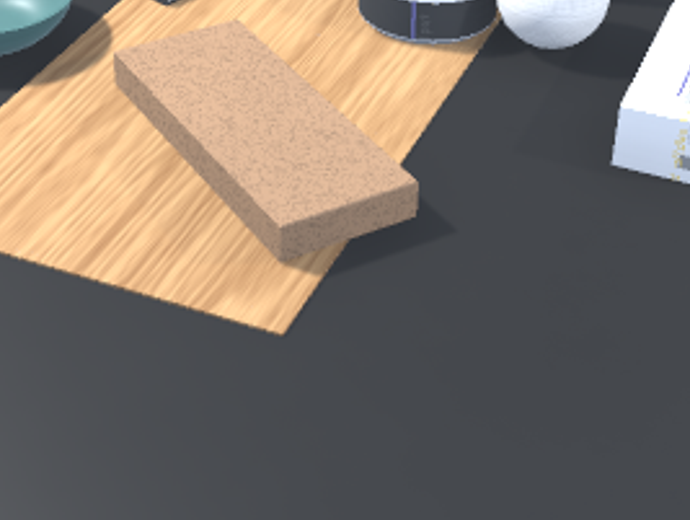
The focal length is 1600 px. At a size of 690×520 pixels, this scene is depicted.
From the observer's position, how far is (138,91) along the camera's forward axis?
87.1cm

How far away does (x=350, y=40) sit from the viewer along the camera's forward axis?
0.948m

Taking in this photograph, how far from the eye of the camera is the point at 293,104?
0.846m

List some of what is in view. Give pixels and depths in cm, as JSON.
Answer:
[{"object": "box", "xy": [264, 138], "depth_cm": 81.9}]

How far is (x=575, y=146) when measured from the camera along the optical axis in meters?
0.867
